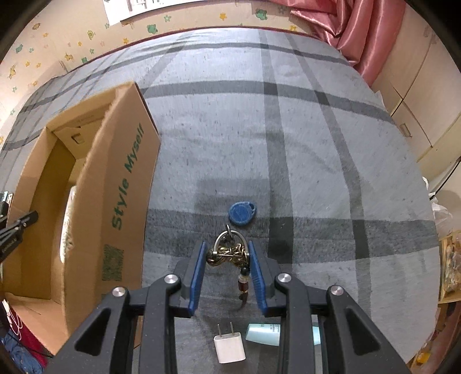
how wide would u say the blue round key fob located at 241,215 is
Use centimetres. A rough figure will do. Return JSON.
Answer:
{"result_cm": 3}
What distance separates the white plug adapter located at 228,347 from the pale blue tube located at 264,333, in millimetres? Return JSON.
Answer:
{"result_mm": 37}
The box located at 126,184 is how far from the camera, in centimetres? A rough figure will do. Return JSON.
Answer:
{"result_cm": 16}
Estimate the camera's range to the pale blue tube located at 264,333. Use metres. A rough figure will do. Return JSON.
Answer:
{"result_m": 0.14}
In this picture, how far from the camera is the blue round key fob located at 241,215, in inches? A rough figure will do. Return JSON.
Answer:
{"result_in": 8}
